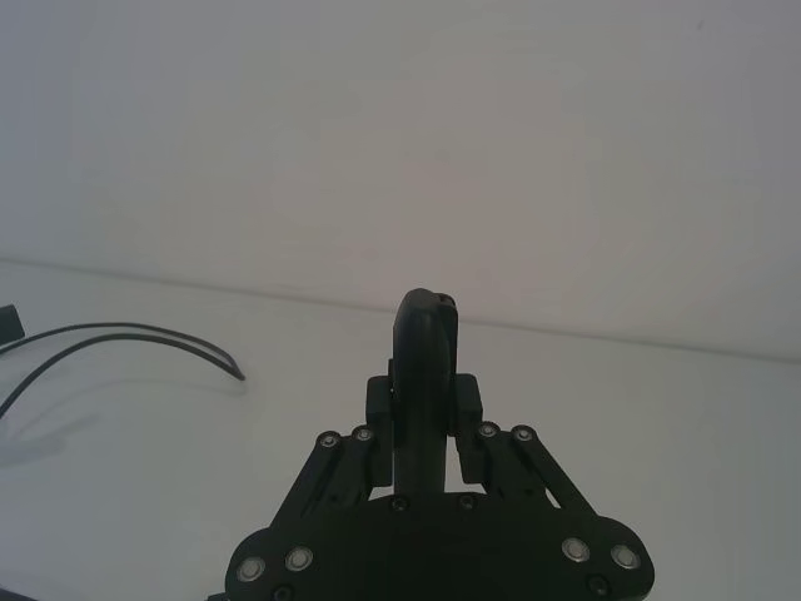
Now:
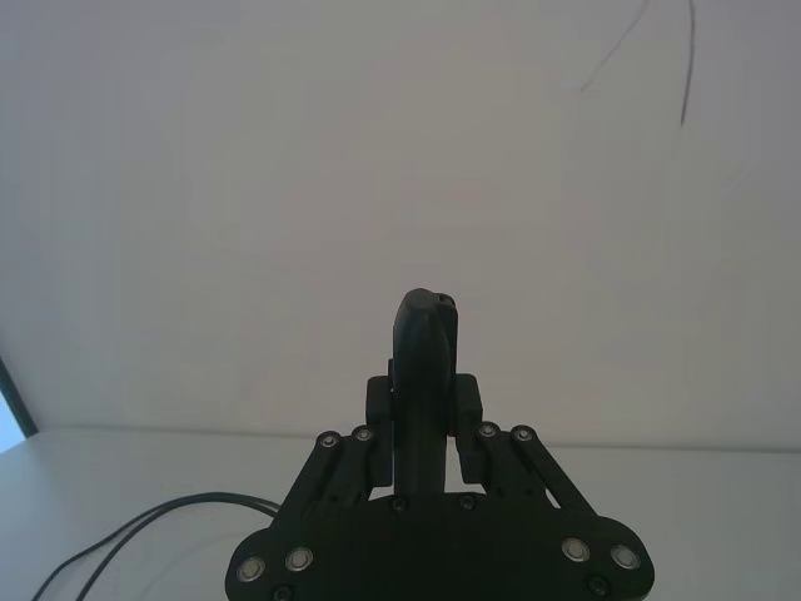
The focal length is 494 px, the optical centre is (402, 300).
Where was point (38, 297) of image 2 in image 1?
out of view
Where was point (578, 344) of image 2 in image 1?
[554, 219]
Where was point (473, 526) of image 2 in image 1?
on the gripper
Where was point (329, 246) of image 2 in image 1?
[310, 62]
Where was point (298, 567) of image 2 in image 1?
on the gripper
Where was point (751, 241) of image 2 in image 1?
[750, 131]
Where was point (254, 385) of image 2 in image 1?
[190, 222]
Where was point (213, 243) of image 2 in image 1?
[167, 36]
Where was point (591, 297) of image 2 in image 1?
[580, 168]
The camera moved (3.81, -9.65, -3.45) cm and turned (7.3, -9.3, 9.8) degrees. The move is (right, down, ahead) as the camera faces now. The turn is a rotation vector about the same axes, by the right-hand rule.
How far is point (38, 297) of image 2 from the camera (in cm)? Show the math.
In image 1: out of view, so can't triangulate
Depth by eye: about 73.6 cm
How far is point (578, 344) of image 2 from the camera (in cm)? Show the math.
In image 1: (554, 219)
Lens distortion: small
With the camera's turn undone = (554, 219) rotated by (-7.3, 9.3, -9.8) degrees = (632, 247)
Shift in y = 247 - 344 = -97 px
Pixels from centre = 247 - 300 = -53 px
Depth = (focal length * move down - pixels from centre * move ahead) / shift = (494 * (-9.65) - (-53) * (-3.45)) / (-97) = (-4767.1 - 182.85) / (-97) = -4949.95 / (-97) = 51.0 cm
